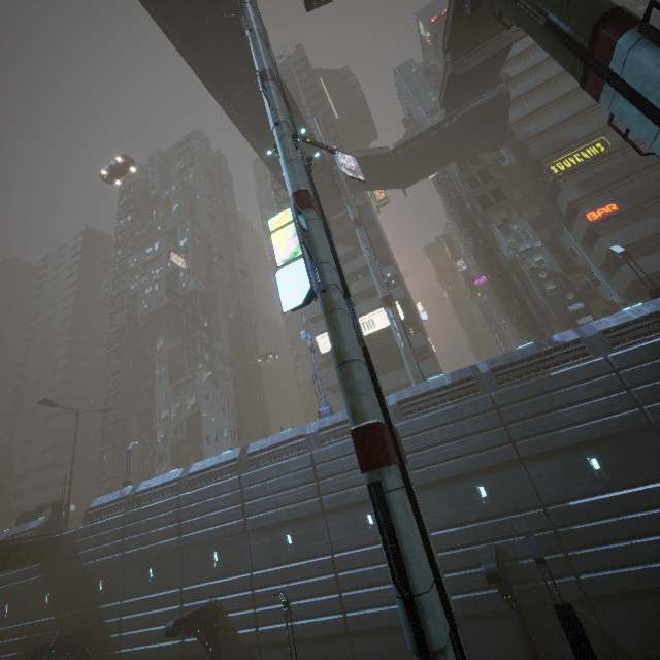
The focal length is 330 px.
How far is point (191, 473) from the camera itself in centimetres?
2652

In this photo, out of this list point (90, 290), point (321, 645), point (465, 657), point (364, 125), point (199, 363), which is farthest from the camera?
point (90, 290)

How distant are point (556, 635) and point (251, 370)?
149 ft

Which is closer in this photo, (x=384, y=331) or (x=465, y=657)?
(x=465, y=657)

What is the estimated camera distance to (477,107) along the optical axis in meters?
31.9

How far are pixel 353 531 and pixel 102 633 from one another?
2156 centimetres

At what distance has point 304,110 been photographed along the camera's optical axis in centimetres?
5478

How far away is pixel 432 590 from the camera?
23.6 feet

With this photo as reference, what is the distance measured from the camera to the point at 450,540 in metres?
17.5

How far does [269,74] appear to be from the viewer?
1630 centimetres

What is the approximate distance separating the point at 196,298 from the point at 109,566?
36279 mm

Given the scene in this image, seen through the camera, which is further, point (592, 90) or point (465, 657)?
point (592, 90)

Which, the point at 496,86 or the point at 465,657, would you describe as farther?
the point at 496,86

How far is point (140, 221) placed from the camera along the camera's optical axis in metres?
70.6

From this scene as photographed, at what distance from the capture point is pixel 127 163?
1487 inches

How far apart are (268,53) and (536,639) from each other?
3319cm

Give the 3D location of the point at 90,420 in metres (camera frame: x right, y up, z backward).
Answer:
(-46.77, -17.60, -64.38)

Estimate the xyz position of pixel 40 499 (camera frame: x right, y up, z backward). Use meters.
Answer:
(-47.44, -27.82, -54.12)

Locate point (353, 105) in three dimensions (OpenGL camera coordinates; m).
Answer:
(3.96, 38.23, -56.25)

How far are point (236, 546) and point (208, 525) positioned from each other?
2.72 metres

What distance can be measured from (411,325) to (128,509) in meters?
31.4

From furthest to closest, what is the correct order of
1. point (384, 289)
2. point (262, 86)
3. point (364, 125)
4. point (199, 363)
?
point (364, 125), point (199, 363), point (384, 289), point (262, 86)

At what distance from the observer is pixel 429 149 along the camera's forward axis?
34656mm
